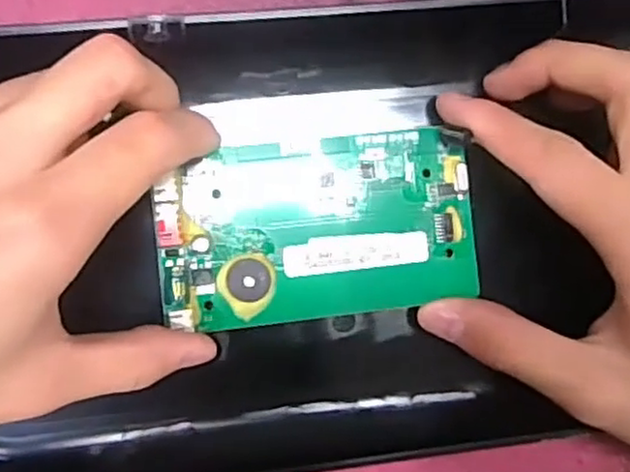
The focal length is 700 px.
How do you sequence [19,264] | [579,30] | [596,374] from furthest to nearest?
[579,30] > [596,374] > [19,264]

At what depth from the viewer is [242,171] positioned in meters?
0.231

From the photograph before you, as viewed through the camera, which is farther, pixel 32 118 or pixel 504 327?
pixel 504 327

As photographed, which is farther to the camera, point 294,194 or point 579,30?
point 579,30

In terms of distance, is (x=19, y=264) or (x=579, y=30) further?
(x=579, y=30)

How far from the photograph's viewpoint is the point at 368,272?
23.7cm

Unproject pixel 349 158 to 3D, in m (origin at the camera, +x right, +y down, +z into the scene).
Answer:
(0.012, -0.026, 0.236)

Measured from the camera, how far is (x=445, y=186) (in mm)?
242

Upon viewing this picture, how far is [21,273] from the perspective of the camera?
6.21 inches

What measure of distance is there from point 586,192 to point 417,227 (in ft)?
0.180

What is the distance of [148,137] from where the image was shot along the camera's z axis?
18.2cm

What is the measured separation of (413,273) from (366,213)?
2.6 centimetres

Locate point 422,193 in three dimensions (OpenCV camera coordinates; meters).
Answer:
(0.037, -0.014, 0.241)

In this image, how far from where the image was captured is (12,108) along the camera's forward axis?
16.4 cm

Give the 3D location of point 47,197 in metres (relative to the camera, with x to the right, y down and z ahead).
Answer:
(-0.062, -0.009, 0.159)

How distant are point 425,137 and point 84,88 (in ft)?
0.388

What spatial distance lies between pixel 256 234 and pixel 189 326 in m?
0.037

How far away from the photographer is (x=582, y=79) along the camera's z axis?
0.225m

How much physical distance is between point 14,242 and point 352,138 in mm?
121

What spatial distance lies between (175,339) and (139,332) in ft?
0.040

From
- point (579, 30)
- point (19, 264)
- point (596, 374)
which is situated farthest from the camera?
point (579, 30)

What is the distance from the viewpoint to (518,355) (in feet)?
0.748

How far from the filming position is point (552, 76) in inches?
9.07
